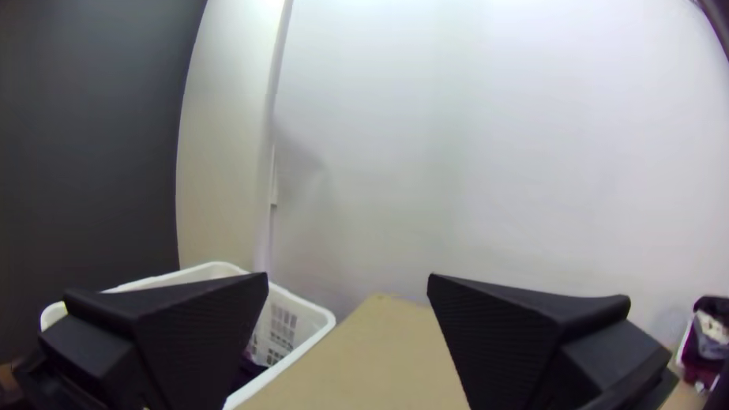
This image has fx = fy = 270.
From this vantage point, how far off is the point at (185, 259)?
The camera is 105.5 centimetres from the point at (185, 259).
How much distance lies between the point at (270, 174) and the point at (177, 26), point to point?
About 88.4 centimetres, straight-line.
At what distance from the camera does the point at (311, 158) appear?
Maybe 74.2 centimetres.
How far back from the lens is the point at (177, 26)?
That's 79.8 centimetres.
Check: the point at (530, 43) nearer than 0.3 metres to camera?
No.
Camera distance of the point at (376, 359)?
About 40.3 centimetres.
